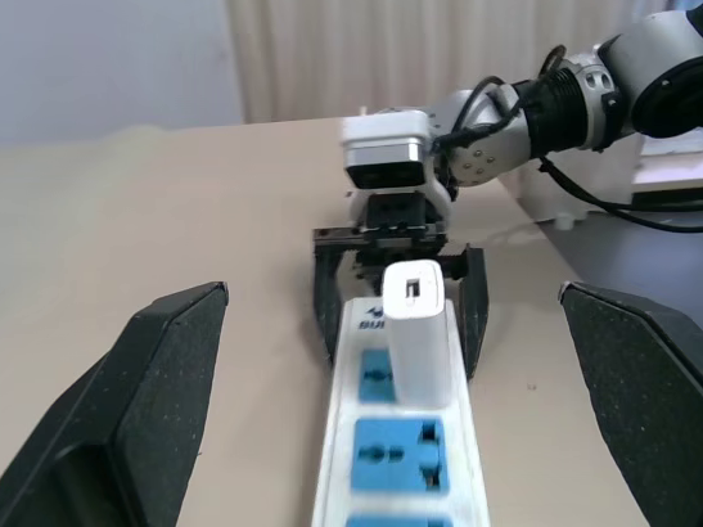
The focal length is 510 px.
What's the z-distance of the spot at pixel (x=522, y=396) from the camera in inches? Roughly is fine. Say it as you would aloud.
ten inches
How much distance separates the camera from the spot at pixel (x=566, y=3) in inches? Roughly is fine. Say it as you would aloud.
fifty inches
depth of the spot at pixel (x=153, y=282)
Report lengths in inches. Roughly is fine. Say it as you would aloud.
fifteen inches
